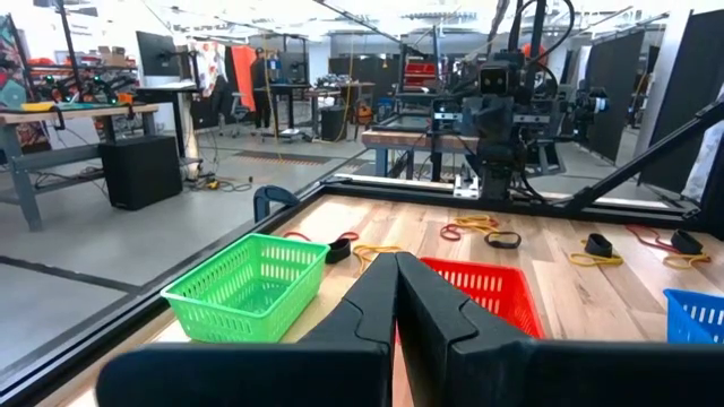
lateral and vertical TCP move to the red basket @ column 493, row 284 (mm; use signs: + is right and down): 129, 159
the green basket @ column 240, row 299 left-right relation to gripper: left
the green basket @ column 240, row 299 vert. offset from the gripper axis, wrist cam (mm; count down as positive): 192
